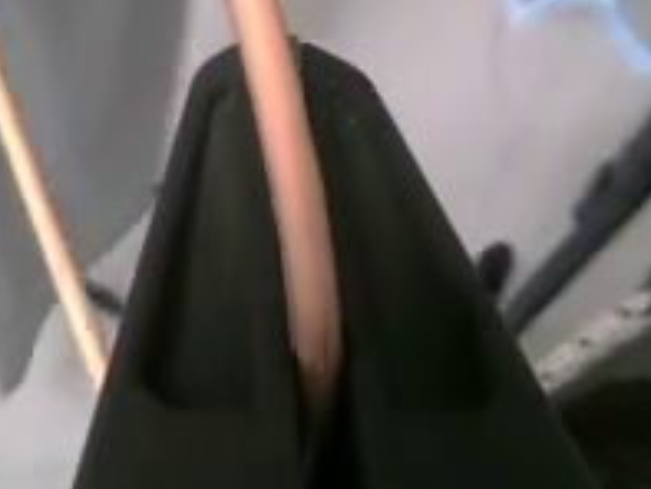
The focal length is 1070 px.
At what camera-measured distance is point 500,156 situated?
1.33m

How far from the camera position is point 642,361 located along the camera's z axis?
1.00 m

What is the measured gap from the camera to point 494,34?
55.49 inches

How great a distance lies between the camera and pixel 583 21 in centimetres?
144.0

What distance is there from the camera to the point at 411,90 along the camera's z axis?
1.34 metres

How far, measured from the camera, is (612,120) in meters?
1.38
